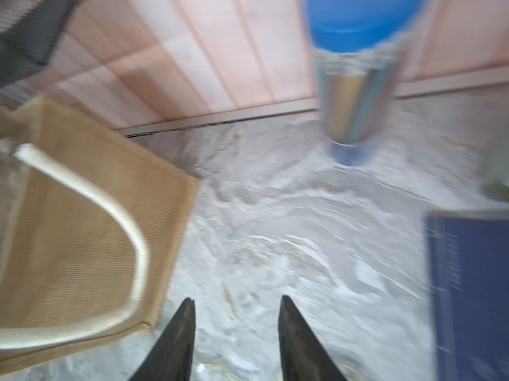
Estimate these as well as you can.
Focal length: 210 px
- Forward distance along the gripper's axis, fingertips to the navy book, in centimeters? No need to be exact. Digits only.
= 9
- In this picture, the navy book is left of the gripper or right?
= right
